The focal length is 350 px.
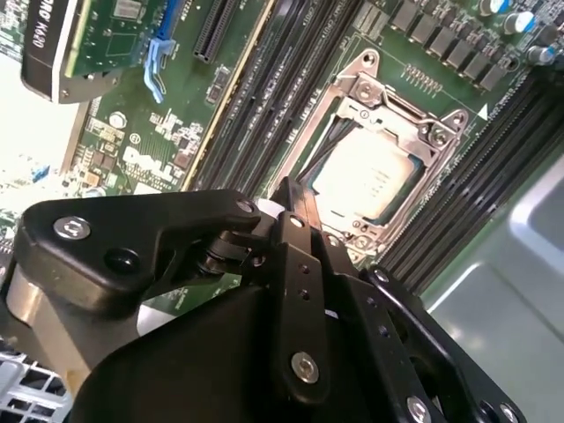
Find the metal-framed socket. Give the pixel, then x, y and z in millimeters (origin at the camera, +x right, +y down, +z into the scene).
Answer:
(439,133), at (78, -38, 172)

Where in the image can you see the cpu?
(365,181)

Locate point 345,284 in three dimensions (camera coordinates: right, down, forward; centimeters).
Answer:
(1.8, 2.0, 9.6)

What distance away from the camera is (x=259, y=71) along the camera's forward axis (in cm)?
16.1

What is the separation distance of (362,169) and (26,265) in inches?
5.84

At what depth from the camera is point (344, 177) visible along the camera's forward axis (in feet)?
0.590

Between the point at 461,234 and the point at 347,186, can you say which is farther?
the point at 461,234

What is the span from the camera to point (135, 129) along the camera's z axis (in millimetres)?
172

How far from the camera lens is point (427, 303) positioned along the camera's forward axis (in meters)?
0.222

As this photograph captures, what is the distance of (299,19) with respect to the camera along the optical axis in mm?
152

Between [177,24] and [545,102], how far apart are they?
179mm

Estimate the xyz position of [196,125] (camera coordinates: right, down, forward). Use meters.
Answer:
(-0.042, -0.042, 0.172)

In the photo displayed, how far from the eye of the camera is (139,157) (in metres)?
0.179

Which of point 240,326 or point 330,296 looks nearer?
point 240,326

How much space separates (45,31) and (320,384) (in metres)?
0.108

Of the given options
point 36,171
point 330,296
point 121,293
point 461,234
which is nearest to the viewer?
point 121,293

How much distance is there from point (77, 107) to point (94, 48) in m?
0.068

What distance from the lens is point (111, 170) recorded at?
181mm

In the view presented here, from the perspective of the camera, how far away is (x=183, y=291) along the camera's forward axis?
0.716ft
